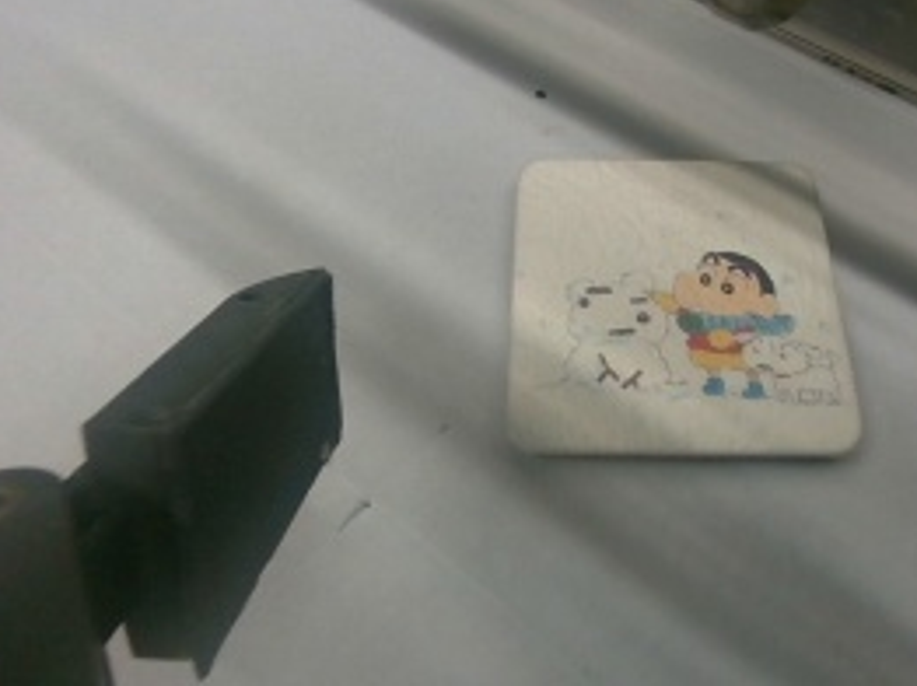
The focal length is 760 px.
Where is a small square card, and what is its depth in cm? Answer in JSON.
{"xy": [680, 344], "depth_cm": 12.9}
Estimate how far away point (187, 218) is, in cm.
14.5
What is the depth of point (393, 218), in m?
0.147
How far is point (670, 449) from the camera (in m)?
0.121
